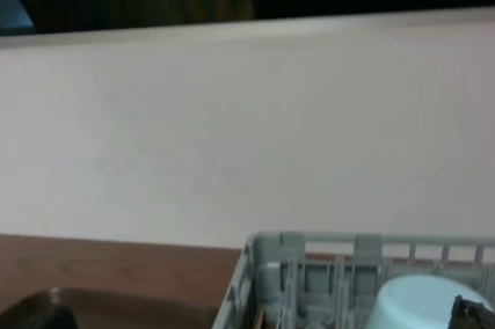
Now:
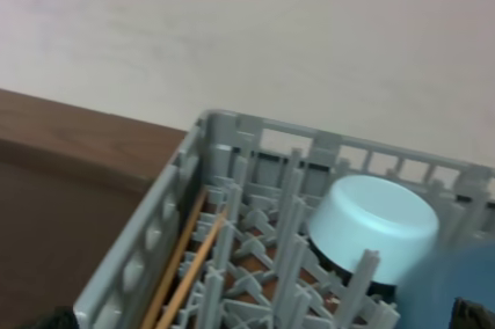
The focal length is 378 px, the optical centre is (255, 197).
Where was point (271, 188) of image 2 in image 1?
[324, 296]
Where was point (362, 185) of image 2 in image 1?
[407, 287]
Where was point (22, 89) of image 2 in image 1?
[94, 237]
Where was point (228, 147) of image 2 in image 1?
[277, 264]
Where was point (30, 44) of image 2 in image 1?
[98, 199]
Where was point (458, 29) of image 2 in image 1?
[469, 115]
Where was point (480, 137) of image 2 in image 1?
out of view
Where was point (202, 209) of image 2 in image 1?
out of view
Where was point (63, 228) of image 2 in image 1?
out of view
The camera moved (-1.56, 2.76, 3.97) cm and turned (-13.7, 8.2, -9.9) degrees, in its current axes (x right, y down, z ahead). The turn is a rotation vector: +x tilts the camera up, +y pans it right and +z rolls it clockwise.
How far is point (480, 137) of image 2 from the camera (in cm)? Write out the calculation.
Same point in image 1: out of view, so can't triangulate
Estimated depth ≈ 56.6 cm
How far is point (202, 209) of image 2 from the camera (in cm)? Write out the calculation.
Same point in image 1: out of view, so can't triangulate
Estimated depth ≈ 42.1 cm
